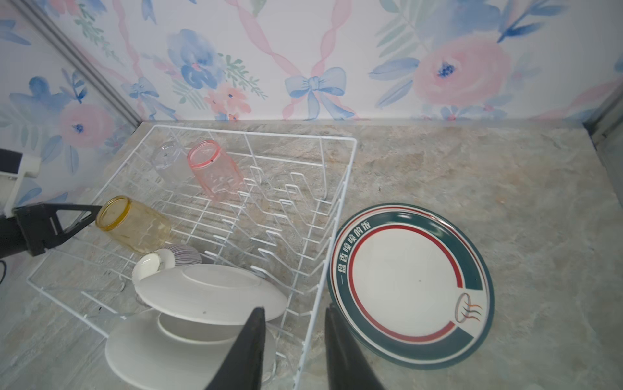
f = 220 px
Sliding the pink tumbler located at x=216, y=173 over to the striped bowl located at x=158, y=264 would move it in the image in this vertical direction: down.
Looking at the gripper, you'd find the pink tumbler located at x=216, y=173 off to the left in this shot.
The sideways direction that takes the gripper away from the striped bowl located at x=158, y=264 is right.
